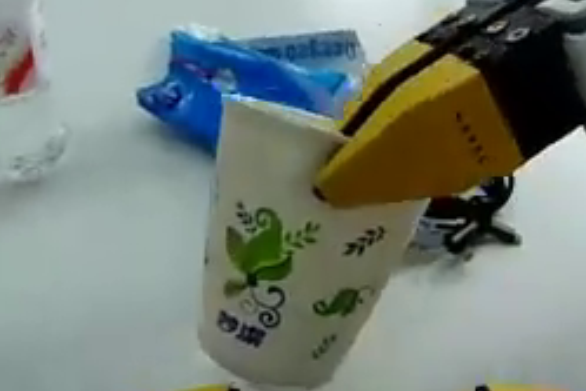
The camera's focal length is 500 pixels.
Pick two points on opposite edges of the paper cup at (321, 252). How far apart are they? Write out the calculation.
Real size: about 5.8 cm
Endpoints: (208, 235), (399, 264)
Size in pixels = sqrt((399 - 208)^2 + (264 - 235)^2) = 193 px
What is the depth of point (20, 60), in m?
0.211
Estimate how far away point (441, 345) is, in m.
0.229
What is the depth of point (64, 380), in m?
0.178
